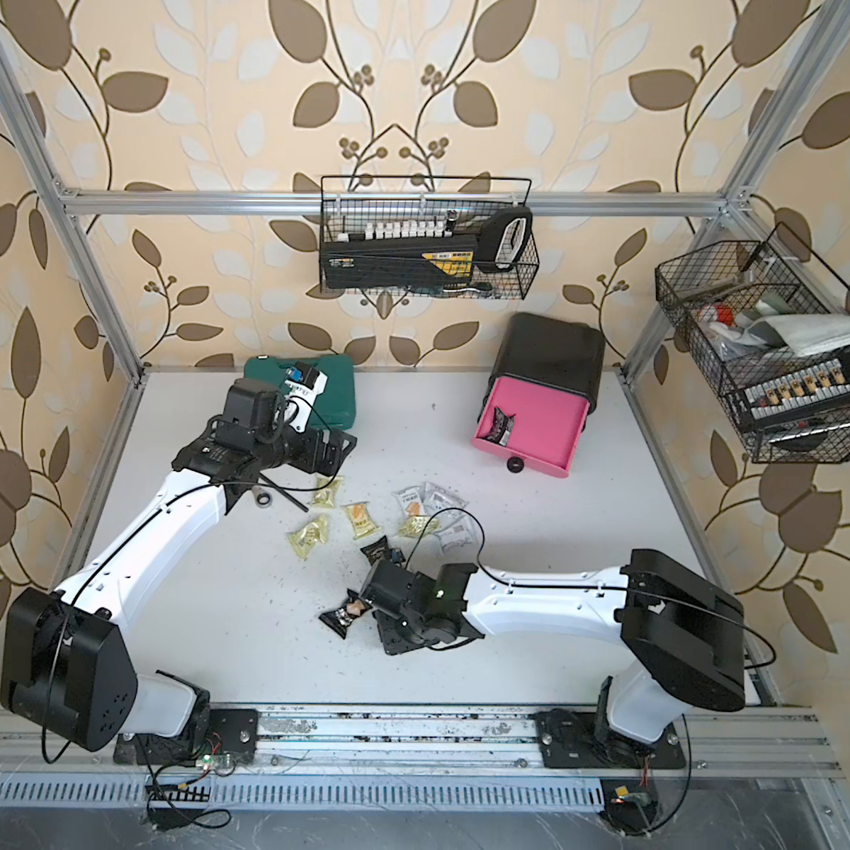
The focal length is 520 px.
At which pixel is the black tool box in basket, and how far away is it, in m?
(384, 255), 0.834 m
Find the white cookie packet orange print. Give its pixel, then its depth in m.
(411, 499), 0.993 m
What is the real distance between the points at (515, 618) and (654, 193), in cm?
81.4
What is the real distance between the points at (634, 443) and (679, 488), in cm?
12.7
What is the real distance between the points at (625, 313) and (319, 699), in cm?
98.1
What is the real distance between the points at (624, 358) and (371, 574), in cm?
91.1
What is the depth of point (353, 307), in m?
1.133
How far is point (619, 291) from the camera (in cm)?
109.6
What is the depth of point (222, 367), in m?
1.260
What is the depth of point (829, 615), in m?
0.762
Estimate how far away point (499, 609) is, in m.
0.562
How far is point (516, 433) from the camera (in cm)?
96.5
